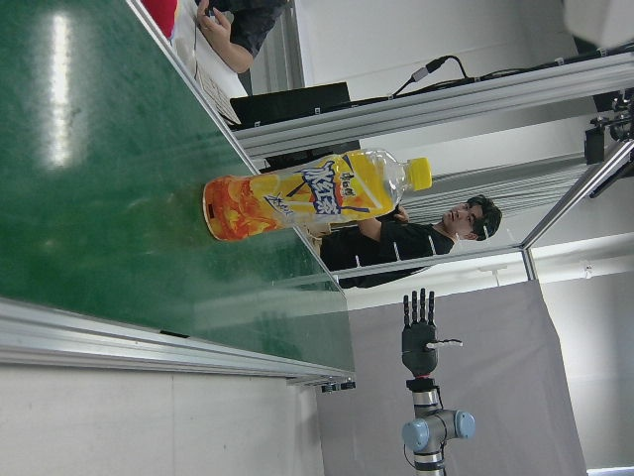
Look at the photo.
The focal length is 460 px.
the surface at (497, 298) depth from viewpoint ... 69.3 inches.
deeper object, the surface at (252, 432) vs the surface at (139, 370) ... The surface at (252, 432).
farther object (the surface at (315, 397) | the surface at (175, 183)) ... The surface at (315, 397).
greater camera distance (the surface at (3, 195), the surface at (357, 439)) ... The surface at (357, 439).
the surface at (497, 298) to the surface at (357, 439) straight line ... 30.0 inches.
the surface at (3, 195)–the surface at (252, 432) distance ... 37.4 inches.
